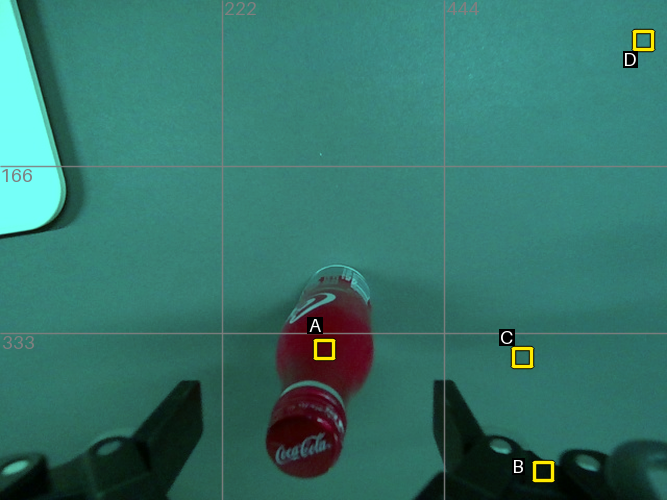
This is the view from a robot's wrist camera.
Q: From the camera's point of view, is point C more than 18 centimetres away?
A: yes
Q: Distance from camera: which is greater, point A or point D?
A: point D
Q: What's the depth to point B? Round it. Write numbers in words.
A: nine centimetres
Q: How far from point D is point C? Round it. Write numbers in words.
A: twenty-four centimetres
